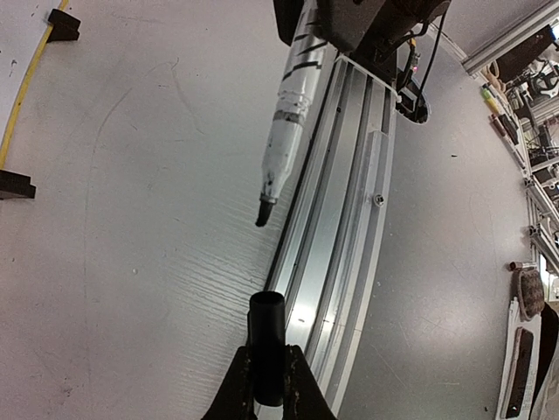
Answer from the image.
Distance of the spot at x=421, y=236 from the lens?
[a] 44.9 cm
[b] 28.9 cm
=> b
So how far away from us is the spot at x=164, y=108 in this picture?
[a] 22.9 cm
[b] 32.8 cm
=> a
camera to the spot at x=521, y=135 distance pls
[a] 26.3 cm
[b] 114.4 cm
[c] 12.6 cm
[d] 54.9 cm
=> d
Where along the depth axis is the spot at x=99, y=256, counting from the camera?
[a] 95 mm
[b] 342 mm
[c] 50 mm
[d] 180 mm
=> d
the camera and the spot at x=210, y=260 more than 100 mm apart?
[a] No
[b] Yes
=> b
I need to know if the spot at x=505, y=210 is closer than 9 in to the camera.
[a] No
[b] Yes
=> a
